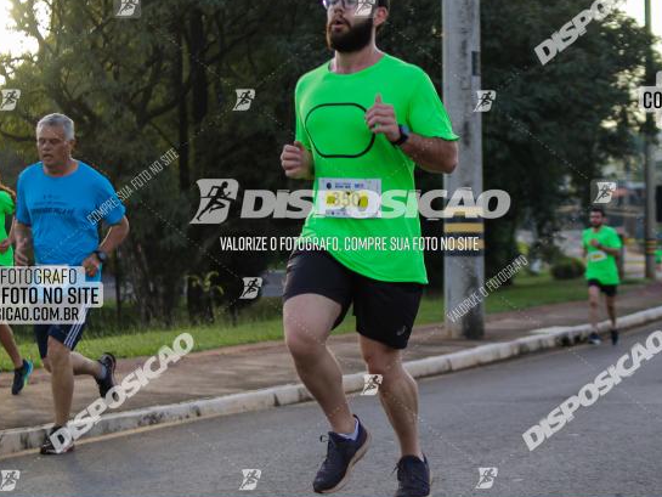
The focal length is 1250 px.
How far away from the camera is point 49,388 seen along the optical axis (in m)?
10.8

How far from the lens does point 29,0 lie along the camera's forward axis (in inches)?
913

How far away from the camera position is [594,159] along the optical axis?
30507 mm

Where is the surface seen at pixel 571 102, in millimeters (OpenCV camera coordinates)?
(4927, -2986, 25530)

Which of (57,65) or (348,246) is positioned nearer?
(348,246)

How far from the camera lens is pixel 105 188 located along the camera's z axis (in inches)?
317

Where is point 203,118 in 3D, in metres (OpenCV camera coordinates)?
(-2.73, -2.79, 26.94)

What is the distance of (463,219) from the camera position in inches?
594

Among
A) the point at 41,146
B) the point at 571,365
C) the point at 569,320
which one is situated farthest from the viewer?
the point at 569,320

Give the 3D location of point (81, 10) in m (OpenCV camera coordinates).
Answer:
(-4.66, -4.46, 23.54)

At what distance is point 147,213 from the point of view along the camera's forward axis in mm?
23027

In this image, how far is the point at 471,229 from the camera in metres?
15.1

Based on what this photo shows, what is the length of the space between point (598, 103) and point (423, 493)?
21.4 meters

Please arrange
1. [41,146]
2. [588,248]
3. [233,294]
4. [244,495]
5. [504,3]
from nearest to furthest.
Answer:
[244,495]
[41,146]
[588,248]
[504,3]
[233,294]

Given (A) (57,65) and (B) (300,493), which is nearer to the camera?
(B) (300,493)

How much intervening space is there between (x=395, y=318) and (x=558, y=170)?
83.5 ft

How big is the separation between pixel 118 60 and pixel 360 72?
2007 cm

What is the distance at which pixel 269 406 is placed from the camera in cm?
1049

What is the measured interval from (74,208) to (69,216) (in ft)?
0.20

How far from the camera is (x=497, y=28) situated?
81.1 feet

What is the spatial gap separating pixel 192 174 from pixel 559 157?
7794mm

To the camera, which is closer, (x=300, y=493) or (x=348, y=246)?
(x=348, y=246)

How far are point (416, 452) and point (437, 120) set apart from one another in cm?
150
